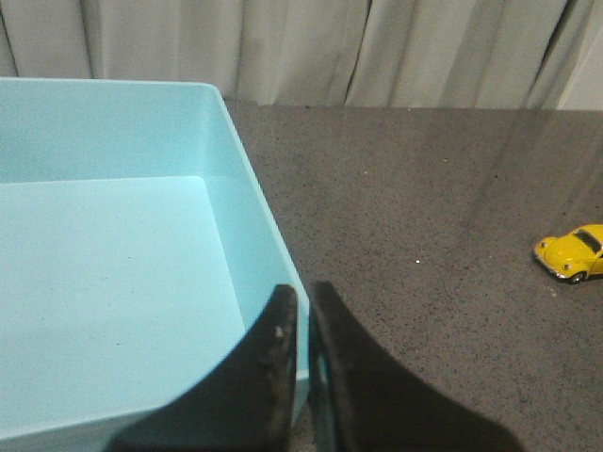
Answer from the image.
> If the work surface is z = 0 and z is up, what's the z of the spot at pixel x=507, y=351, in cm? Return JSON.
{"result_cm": 0.0}
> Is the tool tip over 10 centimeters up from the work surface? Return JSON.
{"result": true}
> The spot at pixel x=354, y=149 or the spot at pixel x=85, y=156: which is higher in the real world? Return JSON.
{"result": "spot at pixel x=85, y=156"}
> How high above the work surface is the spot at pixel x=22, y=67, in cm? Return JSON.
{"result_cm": 3.7}
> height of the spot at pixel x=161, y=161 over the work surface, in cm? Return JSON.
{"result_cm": 2.9}
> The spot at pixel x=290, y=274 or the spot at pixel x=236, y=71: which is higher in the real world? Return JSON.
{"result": "spot at pixel x=290, y=274"}
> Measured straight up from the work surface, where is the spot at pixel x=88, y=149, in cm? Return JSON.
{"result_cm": 4.4}
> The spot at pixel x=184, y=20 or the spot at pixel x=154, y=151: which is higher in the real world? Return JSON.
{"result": "spot at pixel x=184, y=20"}
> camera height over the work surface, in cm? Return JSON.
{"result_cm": 27.6}
